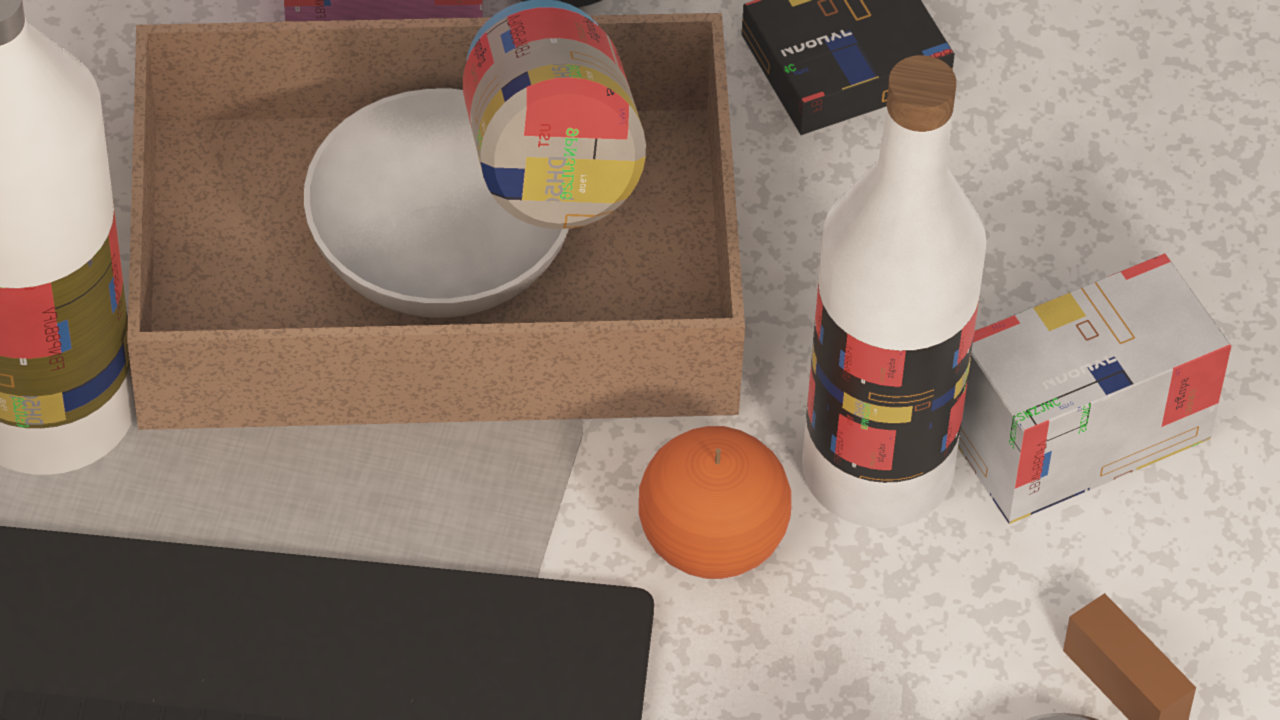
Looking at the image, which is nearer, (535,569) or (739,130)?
(535,569)

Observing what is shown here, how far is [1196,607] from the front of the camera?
2.153 m

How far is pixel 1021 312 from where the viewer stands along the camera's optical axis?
2154 millimetres

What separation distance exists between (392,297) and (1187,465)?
1.329 feet

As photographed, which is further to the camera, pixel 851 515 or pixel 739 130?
pixel 739 130

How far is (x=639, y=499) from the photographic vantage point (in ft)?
7.003

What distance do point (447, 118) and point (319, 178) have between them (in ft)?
0.257

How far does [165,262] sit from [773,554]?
353 mm

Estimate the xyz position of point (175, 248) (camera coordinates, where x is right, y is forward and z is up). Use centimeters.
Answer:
(-23.8, 226.1, 5.7)

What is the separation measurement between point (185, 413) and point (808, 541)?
0.315 metres

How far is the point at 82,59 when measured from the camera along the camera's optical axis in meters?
2.339

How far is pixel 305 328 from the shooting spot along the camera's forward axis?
2145 mm

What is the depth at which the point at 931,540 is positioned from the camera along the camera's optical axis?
2173 mm

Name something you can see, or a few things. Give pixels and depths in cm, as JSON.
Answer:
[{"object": "block", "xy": [1126, 664], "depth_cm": 209.6}, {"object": "jar", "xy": [552, 115], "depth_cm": 212.2}]

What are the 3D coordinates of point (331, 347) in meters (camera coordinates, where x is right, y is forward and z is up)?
(-0.150, 2.149, 0.006)

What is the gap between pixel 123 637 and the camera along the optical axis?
2114 mm

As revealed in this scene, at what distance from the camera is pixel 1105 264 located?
2.274 meters
